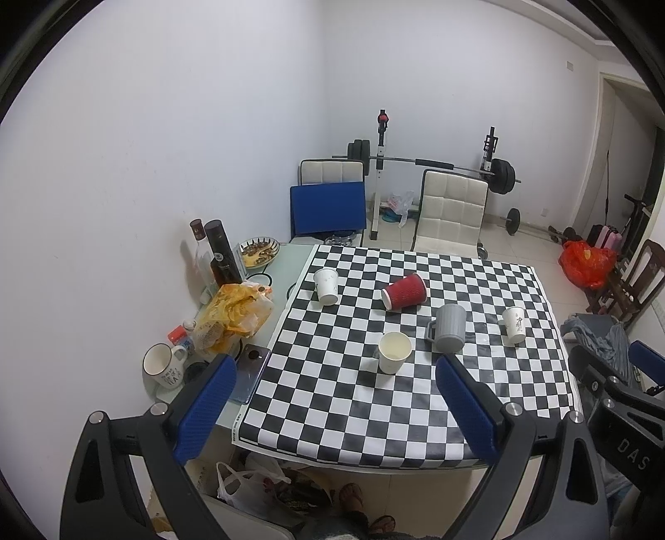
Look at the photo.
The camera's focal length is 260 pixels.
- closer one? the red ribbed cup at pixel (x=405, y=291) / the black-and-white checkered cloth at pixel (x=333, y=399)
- The black-and-white checkered cloth is closest.
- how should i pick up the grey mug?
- grip it by the handle or around its body
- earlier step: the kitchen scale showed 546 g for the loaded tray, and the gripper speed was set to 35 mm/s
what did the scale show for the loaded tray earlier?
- 546 g
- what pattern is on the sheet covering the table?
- checkered
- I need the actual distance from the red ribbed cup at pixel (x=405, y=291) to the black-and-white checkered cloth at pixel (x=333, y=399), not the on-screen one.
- Approximately 35.6 cm.
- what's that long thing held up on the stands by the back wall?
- it's a barbell with black weight plates on it.
